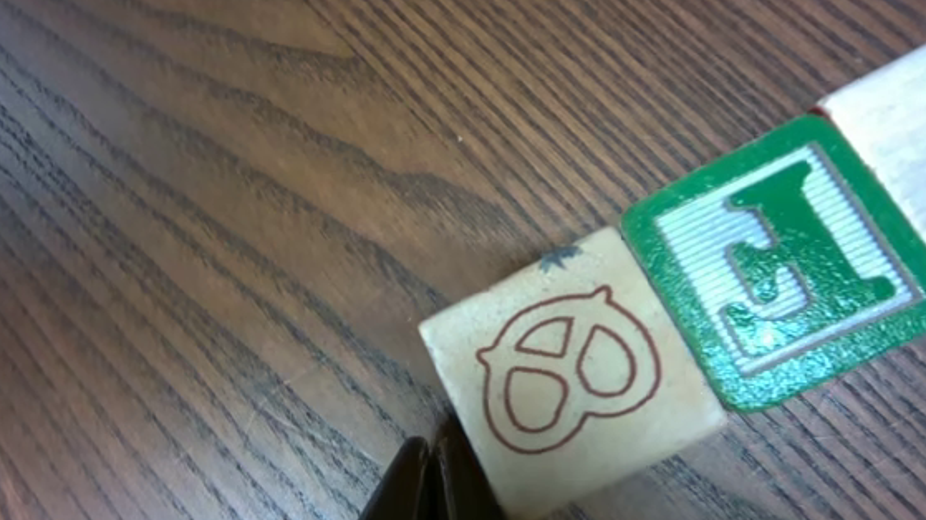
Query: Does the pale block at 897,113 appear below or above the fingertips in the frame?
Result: above
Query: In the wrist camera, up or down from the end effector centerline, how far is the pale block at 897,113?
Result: up 6.1 centimetres
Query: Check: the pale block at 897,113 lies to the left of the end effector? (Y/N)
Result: N
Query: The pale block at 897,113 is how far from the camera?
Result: 6.7 centimetres
